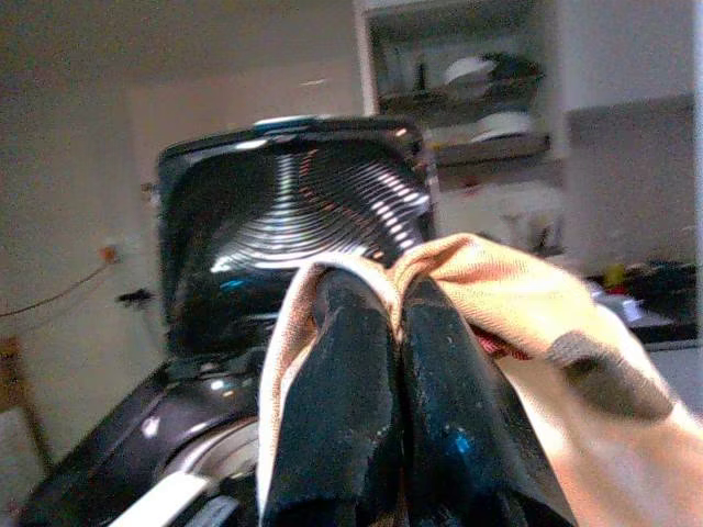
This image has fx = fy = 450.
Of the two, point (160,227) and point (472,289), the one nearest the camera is point (472,289).
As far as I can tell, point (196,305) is 73 centimetres from the camera.
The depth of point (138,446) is 60 centimetres.
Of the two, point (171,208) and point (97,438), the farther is point (171,208).
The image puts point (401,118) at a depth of 77 centimetres.
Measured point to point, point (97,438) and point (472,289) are 63 centimetres apart.
